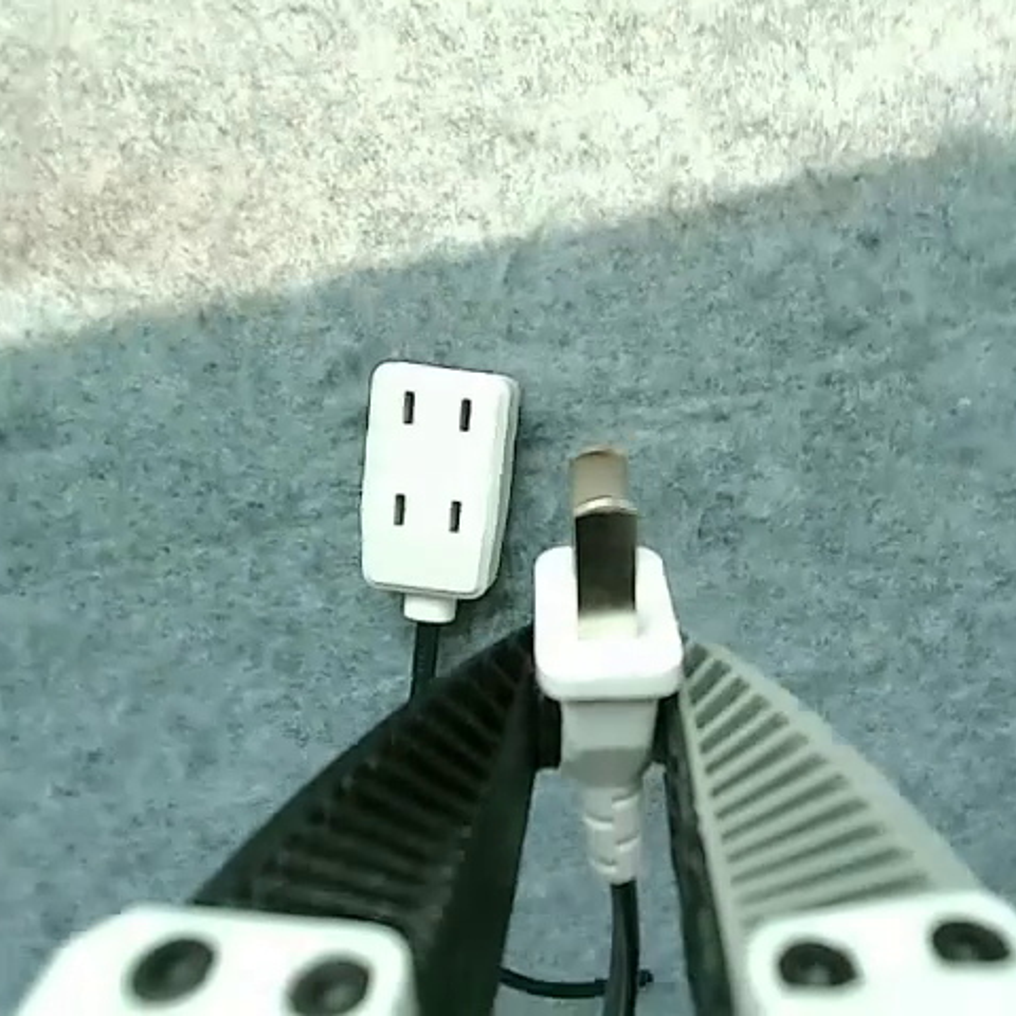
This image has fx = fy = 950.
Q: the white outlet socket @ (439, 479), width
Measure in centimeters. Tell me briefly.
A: The white outlet socket @ (439, 479) has a width of 3.1 centimeters.
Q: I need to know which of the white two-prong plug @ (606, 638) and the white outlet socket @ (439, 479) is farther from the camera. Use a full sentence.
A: In this photo, of the white two-prong plug @ (606, 638) and the white outlet socket @ (439, 479), the more distant one is the white outlet socket.
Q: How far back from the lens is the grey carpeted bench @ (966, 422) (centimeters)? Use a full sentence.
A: In camera coordinates, the grey carpeted bench @ (966, 422) has a depth of 23.4 centimeters.
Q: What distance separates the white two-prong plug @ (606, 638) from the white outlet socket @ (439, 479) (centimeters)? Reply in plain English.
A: Straight-line distance, the white two-prong plug @ (606, 638) to the white outlet socket @ (439, 479): 10.1 centimeters.
